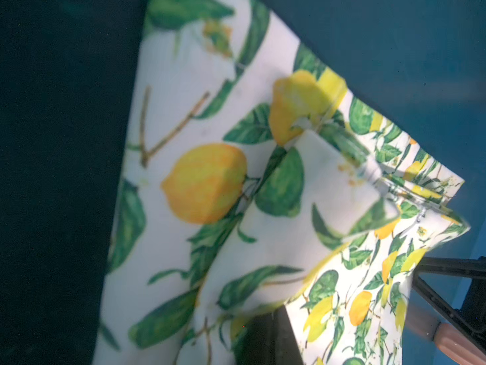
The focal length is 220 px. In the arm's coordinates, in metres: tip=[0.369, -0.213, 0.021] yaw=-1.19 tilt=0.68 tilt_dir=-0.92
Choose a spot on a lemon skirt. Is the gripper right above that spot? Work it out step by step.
Lemon skirt: at (233, 190)
Going straight down, the gripper lands at: (255, 294)
Error right in the image ≈ -0.012 m
Error up in the image ≈ 0.051 m
Image right, in the arm's axes = (cos(yaw), sin(yaw)) = (cos(-1.19), sin(-1.19)) = (0.372, -0.928)
Image up, in the arm's axes = (-sin(yaw), cos(yaw)) = (0.928, 0.372)
Move = error right × image right + error up × image up = -0.012 × (0.372, -0.928) + 0.051 × (0.928, 0.372) = (0.043, 0.030) m
Target = tip + move = (0.369, -0.213) + (0.043, 0.030) = (0.412, -0.183) m
Distance to move = √(0.043² + 0.030²) = 0.052 m
Lined up (within 0.02 m)? 0.052 ≥ 0.02, so no
